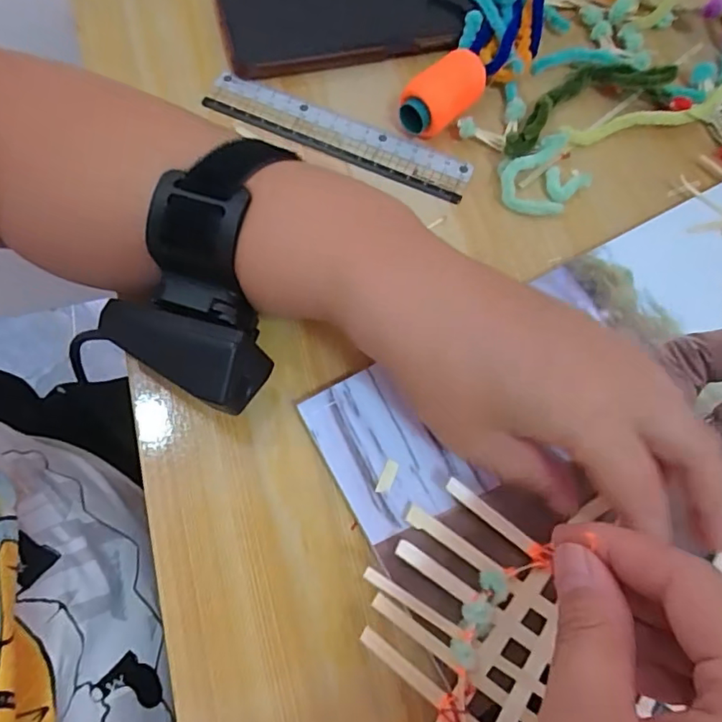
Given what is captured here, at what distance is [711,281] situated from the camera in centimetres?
27.5

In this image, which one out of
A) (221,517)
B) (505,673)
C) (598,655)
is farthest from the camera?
(221,517)

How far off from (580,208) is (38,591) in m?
0.327

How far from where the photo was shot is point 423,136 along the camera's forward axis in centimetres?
30.2

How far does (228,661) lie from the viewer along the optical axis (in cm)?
21.2

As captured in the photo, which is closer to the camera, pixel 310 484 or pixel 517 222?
pixel 310 484

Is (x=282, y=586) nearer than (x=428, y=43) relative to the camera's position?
Yes

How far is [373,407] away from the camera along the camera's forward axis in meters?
0.241

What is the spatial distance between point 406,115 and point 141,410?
20.9 centimetres

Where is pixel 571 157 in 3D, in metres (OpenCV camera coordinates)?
(0.121, -0.117, 0.306)

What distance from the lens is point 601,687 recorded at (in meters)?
0.133

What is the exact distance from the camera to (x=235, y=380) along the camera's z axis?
208 millimetres

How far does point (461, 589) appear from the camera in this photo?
0.694ft

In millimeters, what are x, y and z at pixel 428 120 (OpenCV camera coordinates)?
(37, -132, 293)

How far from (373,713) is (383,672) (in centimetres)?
1.4

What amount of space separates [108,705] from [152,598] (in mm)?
50

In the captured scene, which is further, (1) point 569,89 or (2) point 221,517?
(1) point 569,89

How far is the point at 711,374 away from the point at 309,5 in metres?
0.346

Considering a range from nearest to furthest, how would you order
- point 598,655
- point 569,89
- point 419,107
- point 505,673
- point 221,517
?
point 598,655, point 505,673, point 221,517, point 419,107, point 569,89

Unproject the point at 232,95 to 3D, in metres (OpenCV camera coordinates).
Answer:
(-0.076, -0.157, 0.315)

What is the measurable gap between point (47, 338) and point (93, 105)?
46.2 cm

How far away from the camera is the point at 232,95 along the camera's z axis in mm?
315

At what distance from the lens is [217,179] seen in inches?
7.89
